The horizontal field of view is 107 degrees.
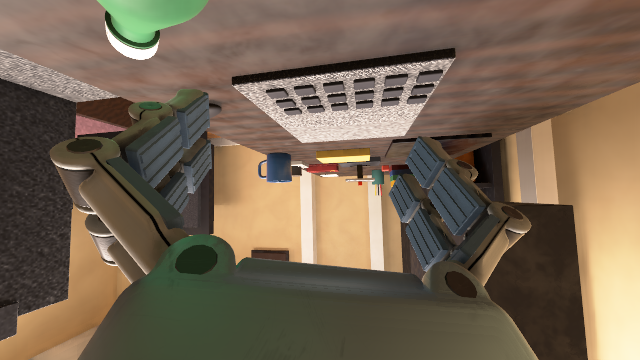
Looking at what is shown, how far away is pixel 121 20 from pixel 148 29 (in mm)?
12

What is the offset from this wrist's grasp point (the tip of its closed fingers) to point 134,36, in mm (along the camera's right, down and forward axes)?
(-118, -77, 10)

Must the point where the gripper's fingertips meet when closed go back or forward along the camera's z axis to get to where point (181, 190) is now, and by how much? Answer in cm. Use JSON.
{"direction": "back", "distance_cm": 3.5}

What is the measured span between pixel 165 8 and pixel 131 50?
0.084 m

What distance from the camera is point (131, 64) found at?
0.878 feet

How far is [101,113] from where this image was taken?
173.5 cm

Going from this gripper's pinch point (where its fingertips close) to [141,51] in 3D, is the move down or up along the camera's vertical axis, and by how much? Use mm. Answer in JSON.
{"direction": "up", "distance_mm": 75}

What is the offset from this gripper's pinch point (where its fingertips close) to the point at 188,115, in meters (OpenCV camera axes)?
(-0.053, -0.010, -0.043)

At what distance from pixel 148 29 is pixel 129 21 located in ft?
0.043

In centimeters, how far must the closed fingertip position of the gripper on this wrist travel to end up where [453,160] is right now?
7.8

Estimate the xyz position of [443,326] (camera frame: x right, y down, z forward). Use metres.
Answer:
(0.025, 0.029, 0.048)

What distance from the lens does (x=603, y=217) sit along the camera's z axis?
2.278ft

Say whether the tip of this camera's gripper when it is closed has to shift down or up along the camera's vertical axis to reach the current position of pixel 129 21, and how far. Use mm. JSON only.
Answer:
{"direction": "up", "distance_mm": 67}

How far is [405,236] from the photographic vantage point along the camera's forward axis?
8.311 feet

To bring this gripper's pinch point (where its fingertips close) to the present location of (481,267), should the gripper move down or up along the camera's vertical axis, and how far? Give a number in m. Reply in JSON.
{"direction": "down", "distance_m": 0.044}

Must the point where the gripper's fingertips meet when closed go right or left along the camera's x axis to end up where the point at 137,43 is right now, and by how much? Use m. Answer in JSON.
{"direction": "left", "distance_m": 0.121}

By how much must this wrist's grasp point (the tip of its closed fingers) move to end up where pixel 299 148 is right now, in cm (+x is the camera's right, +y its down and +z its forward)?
(-6.1, -8.3, 61.3)

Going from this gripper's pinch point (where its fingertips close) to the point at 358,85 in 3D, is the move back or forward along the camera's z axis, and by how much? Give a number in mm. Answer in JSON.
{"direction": "forward", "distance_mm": 146}

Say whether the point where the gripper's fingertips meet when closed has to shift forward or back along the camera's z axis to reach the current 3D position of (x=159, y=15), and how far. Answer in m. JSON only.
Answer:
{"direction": "back", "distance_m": 0.033}

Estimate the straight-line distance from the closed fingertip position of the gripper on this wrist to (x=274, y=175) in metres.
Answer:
0.674
